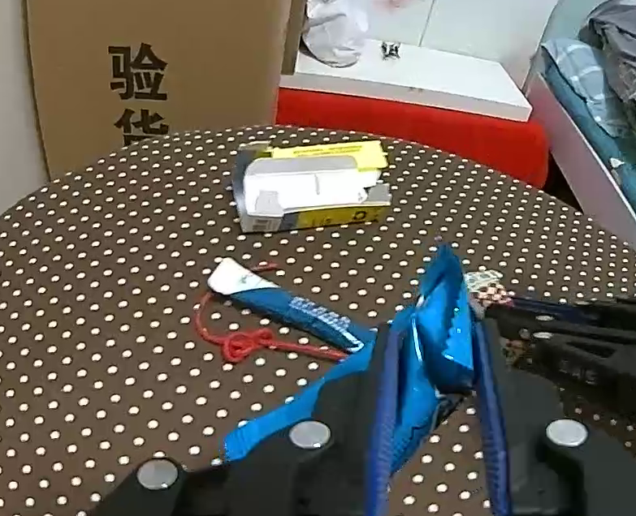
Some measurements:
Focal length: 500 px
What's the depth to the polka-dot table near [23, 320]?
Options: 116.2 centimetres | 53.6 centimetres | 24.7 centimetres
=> 24.7 centimetres
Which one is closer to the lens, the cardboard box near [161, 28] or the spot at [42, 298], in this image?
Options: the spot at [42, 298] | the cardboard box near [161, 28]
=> the spot at [42, 298]
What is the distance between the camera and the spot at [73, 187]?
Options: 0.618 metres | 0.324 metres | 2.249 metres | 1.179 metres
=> 0.324 metres
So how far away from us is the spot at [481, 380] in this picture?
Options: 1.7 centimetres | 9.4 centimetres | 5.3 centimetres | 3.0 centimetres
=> 9.4 centimetres
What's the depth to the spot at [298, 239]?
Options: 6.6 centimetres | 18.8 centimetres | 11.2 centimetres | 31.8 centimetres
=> 31.8 centimetres
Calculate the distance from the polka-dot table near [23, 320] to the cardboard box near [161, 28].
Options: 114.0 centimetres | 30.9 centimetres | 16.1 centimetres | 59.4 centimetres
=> 59.4 centimetres
